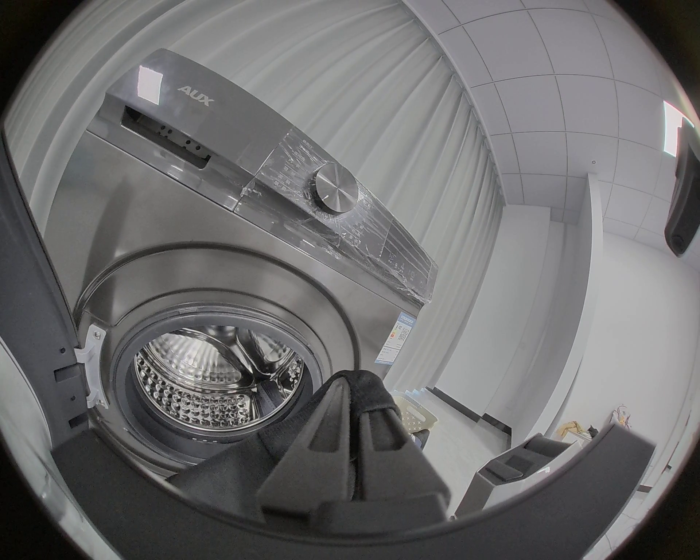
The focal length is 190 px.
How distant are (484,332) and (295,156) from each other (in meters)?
2.54

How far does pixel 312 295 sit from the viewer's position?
0.24 m

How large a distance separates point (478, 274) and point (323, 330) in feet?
7.61

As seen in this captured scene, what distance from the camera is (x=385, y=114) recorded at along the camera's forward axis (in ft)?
2.59

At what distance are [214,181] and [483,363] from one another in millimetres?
2605

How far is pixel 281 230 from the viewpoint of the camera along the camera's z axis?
0.630 feet

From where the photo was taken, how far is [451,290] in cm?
160.6

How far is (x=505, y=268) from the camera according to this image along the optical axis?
1.99 metres

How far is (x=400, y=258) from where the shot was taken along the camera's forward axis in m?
0.30

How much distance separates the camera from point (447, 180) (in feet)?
3.96

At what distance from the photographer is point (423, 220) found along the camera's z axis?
113.2 centimetres

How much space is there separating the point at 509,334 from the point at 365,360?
93.01 inches

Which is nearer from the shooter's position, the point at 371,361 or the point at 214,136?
the point at 214,136

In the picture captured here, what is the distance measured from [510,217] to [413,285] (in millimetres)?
2984

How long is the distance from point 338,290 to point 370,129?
35.83 inches

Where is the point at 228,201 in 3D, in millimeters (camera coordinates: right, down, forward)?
(-117, -75, 155)

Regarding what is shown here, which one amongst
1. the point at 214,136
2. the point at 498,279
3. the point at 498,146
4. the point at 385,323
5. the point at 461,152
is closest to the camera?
the point at 214,136

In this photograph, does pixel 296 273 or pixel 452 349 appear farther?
pixel 452 349

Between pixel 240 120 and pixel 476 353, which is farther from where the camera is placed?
pixel 476 353

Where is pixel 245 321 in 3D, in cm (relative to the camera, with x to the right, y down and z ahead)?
(-11.8, 4.8, 19.7)

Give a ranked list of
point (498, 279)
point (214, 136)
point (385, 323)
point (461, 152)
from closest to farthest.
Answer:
point (214, 136)
point (385, 323)
point (461, 152)
point (498, 279)

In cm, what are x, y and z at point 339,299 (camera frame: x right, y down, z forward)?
(-1.4, 2.7, 25.6)

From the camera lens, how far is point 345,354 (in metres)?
0.30
